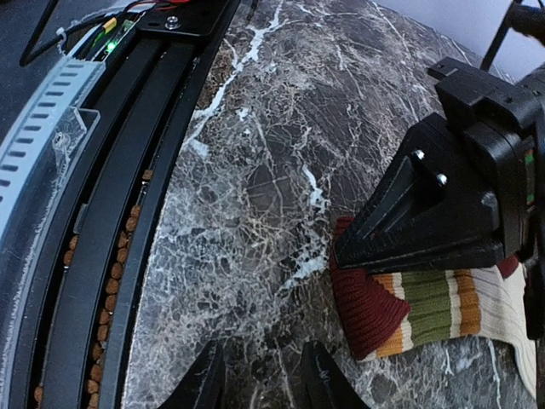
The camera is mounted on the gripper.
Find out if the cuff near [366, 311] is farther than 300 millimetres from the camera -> Nope.
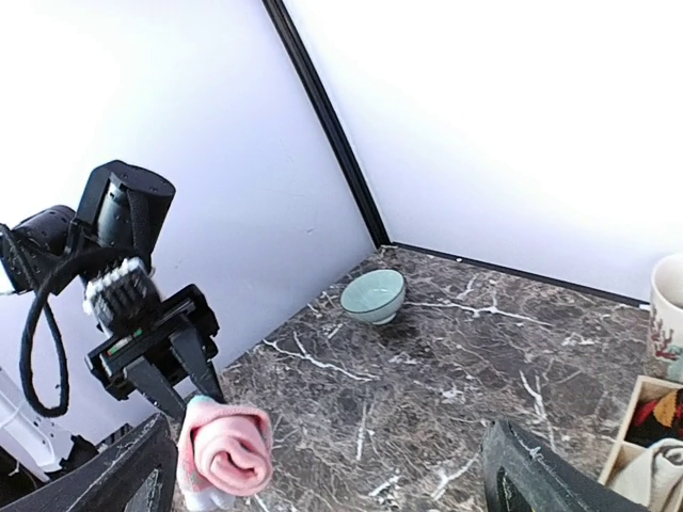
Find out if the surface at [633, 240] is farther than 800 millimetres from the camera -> Nope.
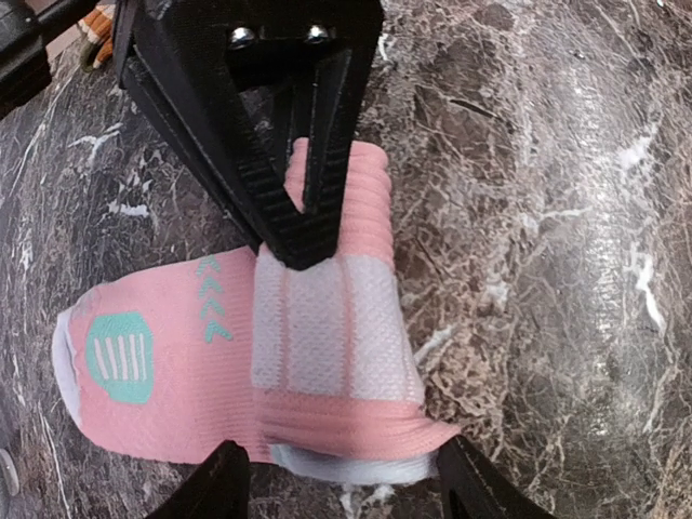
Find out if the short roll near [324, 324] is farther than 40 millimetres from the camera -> Yep.
